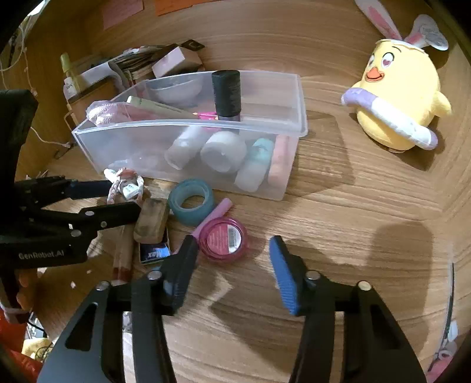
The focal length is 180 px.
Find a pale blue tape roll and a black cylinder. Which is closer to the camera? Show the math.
Pale blue tape roll: pixel (193, 186), depth: about 15.9 cm
Black cylinder: pixel (226, 81), depth: about 13.6 cm
Comparison: 13.6 < 15.9
Closer: black cylinder
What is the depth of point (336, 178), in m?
0.17
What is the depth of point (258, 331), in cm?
9.3
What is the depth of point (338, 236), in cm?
12.9
